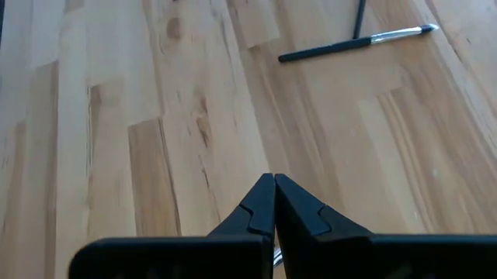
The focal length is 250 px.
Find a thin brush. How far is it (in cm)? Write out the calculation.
Pixel: (365, 42)
Edges: (279, 60), (437, 26)
Apparent size = √((437 - 279)² + (60 - 26)²) = 162 px
Actual size ≈ 13.6 cm
Distance from the camera = focal length × actual size / apparent size = 250 × 13.6 / 162 = 21.0 cm
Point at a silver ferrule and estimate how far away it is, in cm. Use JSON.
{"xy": [394, 35], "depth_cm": 21.9}
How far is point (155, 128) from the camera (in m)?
0.25
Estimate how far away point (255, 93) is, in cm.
23.4
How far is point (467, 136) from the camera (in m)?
0.19
